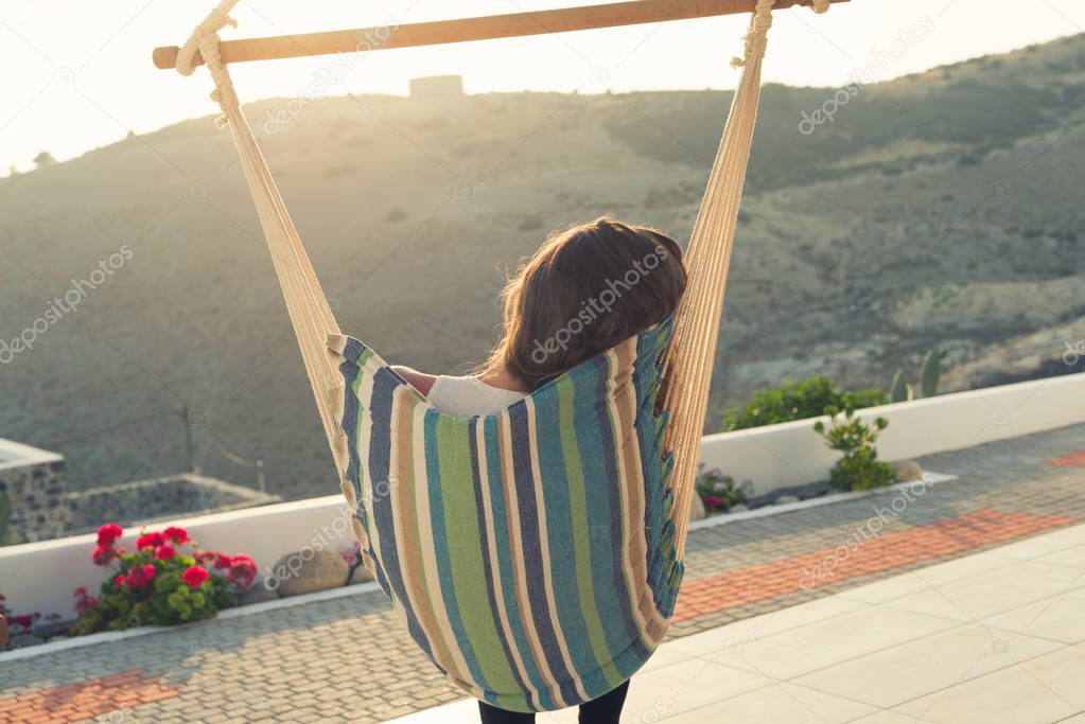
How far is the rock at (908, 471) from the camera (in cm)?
594.5
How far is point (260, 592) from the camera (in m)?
4.344
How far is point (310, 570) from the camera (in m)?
4.457
